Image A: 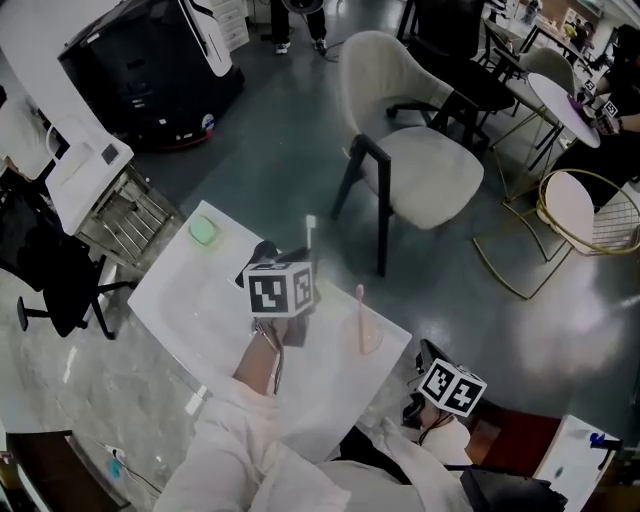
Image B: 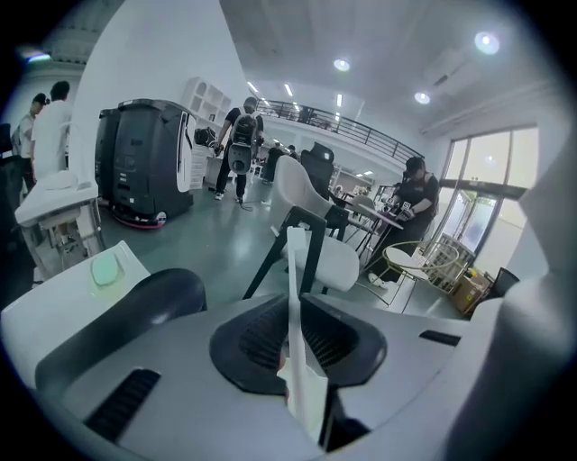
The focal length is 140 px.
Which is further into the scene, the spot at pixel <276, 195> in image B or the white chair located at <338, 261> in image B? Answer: the white chair located at <338, 261> in image B
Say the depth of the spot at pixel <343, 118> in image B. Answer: around 3.969 m
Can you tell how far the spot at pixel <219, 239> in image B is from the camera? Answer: around 1.112 m
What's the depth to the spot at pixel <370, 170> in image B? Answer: around 4.675 m
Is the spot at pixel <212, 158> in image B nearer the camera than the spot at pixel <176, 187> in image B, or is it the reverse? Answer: the spot at pixel <176, 187> in image B
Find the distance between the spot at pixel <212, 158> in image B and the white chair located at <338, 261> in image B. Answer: around 2.687 m
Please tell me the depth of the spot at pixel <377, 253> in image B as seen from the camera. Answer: around 1.280 m
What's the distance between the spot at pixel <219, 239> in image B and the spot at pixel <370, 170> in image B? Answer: around 5.709 m
